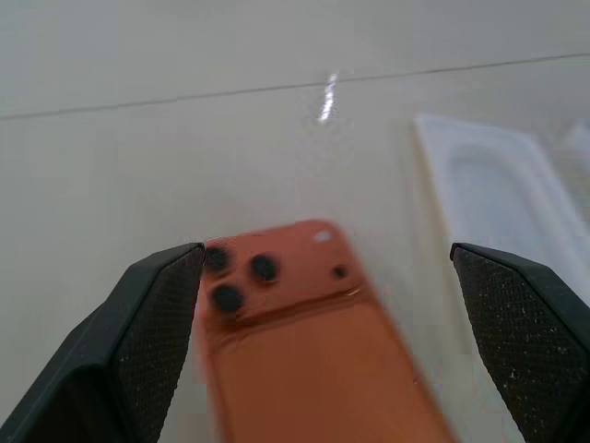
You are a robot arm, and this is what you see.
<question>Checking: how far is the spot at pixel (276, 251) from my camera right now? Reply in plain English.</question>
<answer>It's 15.9 cm away.</answer>
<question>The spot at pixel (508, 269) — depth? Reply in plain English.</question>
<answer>Estimated at 7.7 cm.</answer>
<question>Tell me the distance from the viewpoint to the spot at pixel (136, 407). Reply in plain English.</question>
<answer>It's roughly 6.2 cm from the lens.</answer>
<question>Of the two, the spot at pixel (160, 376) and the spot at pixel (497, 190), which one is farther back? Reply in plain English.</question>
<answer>the spot at pixel (497, 190)</answer>
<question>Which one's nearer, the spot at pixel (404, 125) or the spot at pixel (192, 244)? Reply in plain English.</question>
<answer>The spot at pixel (192, 244) is closest.</answer>
